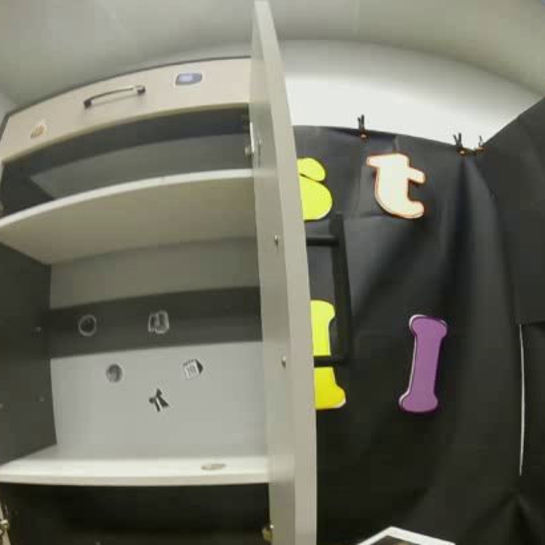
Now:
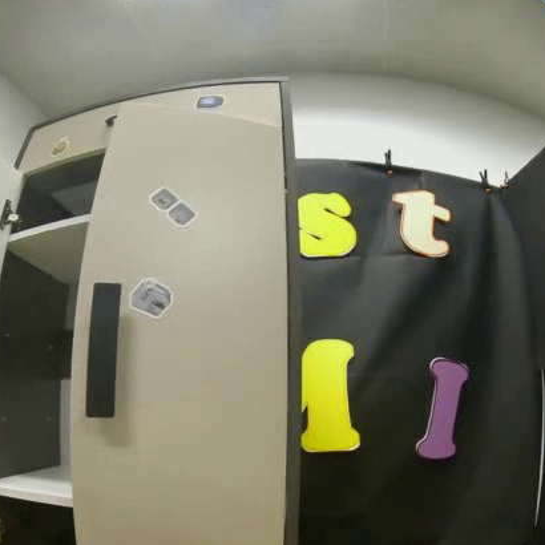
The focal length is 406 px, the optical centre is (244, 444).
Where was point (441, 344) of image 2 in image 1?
[420, 302]
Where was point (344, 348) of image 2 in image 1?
[326, 309]
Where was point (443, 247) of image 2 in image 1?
[418, 209]
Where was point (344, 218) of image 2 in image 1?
[319, 182]
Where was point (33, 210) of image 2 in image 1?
[14, 195]
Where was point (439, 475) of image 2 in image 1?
[423, 427]
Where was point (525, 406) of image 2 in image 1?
[504, 360]
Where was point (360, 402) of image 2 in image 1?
[343, 360]
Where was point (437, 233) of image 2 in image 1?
[412, 194]
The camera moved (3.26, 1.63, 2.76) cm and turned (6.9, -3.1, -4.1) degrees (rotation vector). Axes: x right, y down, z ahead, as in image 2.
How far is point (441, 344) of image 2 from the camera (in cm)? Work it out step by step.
Match in image 1: (420, 302)
Lens distortion: too large to triangulate
Depth by eye ~ 96.2 cm
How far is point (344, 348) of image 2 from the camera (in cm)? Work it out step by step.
Match in image 1: (326, 309)
Lens distortion: too large to triangulate
Depth by eye ~ 97.8 cm
